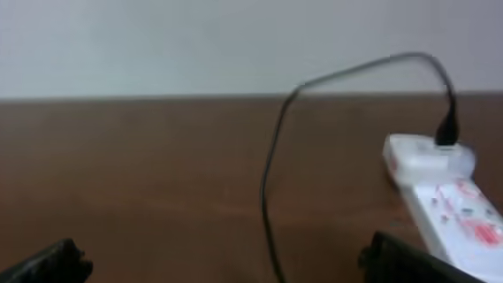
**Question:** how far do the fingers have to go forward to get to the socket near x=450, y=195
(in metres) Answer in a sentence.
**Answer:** The axial distance from the jaws to the socket near x=450, y=195 is 0.166 metres.

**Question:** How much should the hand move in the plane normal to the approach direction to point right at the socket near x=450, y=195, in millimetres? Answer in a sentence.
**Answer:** Aligning the claw with the socket near x=450, y=195 in the gripper's own frame takes 226 millimetres right and 77 millimetres down.

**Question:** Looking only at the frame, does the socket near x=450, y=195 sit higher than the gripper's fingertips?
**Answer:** Yes.

